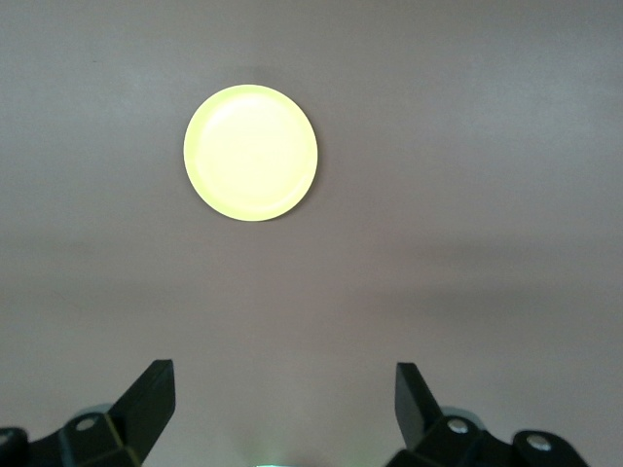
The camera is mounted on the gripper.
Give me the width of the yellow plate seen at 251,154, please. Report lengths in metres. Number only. 0.187
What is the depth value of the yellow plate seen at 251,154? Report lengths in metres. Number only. 0.531
